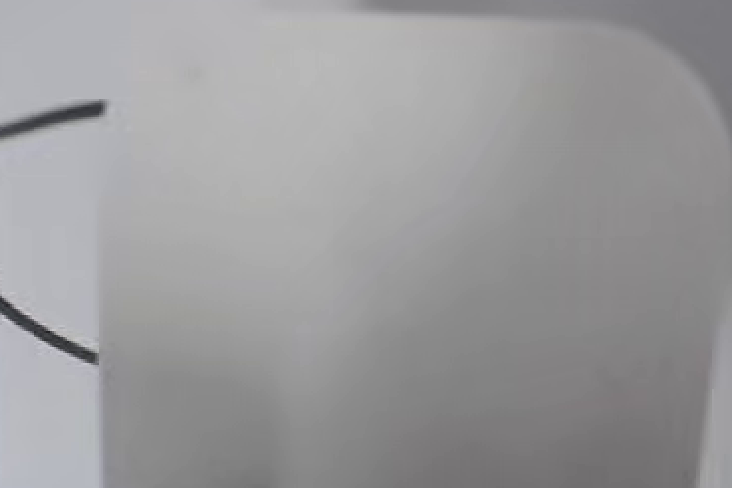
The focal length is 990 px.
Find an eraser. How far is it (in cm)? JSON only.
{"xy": [400, 462], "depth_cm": 9.9}
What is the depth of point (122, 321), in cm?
9.8
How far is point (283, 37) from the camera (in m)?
0.091
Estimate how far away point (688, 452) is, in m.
0.100
